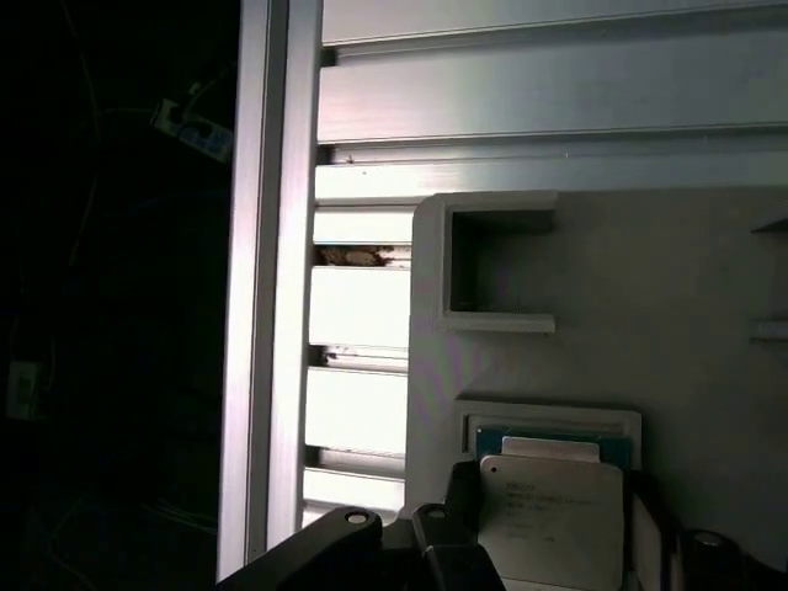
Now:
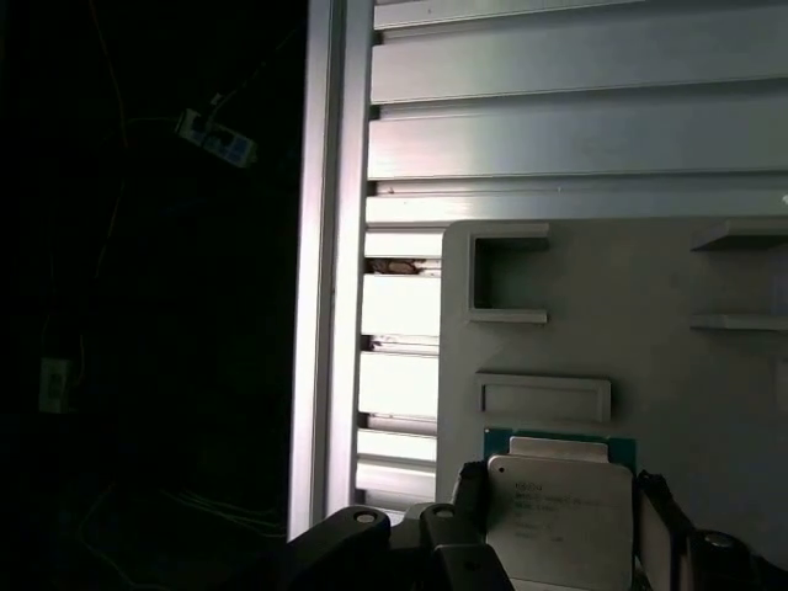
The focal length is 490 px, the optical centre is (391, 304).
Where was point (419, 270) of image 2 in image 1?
[384, 261]
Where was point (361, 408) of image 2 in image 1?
[308, 440]
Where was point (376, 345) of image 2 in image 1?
[330, 358]
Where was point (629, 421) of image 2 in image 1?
[664, 465]
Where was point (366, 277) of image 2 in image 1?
[315, 270]
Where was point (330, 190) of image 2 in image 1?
[270, 157]
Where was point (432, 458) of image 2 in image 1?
[395, 506]
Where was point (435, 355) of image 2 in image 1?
[403, 372]
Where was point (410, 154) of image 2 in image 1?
[372, 110]
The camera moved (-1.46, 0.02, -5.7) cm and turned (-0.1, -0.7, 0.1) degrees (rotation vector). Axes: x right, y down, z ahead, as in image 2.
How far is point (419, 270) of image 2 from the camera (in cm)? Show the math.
Same point in image 1: (384, 261)
Lens distortion: small
With the camera's turn undone = (384, 261) rotated by (0.1, 0.7, -0.1) degrees = (390, 260)
Disparity in x = 390 - 419 = -29 px
Pixels from centre = 390 - 391 = -1 px
Depth = (focal length · move right - pixels from centre · move ahead) / disparity = (490 · (-1.46) - (-1) · (-5.7)) / (-29) = (-715.4 - 5.7) / (-29) = -721.1 / (-29) = 24.9 cm
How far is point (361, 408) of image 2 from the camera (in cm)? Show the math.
Same point in image 1: (308, 440)
Lens distortion: small
With the camera's turn undone = (308, 440) rotated by (0.1, 0.7, -0.1) degrees = (314, 439)
Disparity in x = 314 - 361 = -47 px
Pixels from centre = 314 - 391 = -77 px
Depth = (focal length · move right - pixels from centre · move ahead) / disparity = (490 · (-1.46) - (-77) · (-5.7)) / (-47) = (-715.4 - 438.9) / (-47) = -1154.3 / (-47) = 24.6 cm
